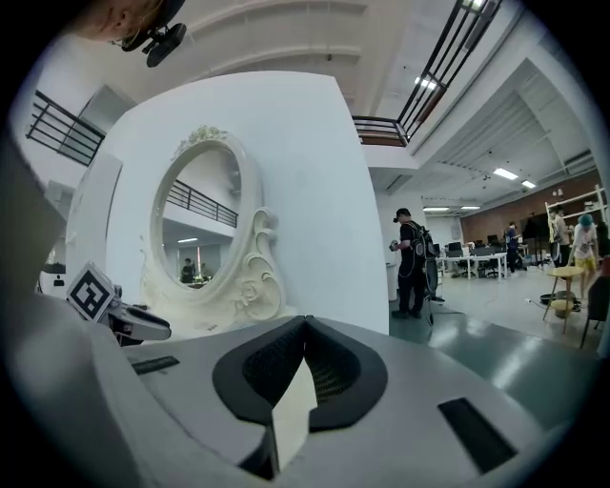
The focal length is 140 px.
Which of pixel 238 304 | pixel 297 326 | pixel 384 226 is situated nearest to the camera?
pixel 297 326

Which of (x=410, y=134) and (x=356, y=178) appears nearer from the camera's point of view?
(x=356, y=178)

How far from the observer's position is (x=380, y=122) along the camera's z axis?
2340mm

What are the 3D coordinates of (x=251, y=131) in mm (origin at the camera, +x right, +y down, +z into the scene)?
(-226, -472, 492)

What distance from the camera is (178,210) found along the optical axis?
0.494m

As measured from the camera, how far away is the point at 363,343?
0.065 metres

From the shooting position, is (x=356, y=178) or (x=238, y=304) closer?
(x=238, y=304)

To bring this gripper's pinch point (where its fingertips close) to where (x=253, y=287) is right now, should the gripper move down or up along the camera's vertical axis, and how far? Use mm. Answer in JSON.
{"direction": "down", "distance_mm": 62}

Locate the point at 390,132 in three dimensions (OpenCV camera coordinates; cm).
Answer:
(177.2, -232.4, 228.8)

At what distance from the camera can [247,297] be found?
1.148ft

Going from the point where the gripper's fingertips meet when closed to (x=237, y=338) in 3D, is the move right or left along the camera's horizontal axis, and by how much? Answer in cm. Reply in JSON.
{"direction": "left", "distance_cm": 3.1}

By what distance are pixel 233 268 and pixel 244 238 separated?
0.285ft

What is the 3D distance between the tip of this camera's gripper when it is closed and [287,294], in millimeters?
322

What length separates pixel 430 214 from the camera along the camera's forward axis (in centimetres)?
354.0

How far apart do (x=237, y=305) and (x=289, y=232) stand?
264 mm

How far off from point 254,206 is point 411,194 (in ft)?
14.246

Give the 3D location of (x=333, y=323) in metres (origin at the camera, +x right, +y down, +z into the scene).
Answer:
(0.020, 0.057, 0.094)

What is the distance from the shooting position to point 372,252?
42.0 cm

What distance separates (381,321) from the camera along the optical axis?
1.274 ft

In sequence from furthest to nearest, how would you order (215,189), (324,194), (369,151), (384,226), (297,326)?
1. (384,226)
2. (369,151)
3. (215,189)
4. (324,194)
5. (297,326)

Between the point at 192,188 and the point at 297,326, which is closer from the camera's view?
the point at 297,326

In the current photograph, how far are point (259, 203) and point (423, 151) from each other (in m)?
2.857

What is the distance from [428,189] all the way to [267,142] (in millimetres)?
4438

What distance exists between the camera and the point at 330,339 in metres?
0.073

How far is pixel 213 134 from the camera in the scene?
42.5 centimetres

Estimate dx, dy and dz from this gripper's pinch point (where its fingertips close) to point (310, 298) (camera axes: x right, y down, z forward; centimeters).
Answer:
(2.2, 10.9, 30.0)

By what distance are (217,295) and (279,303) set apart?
190 millimetres
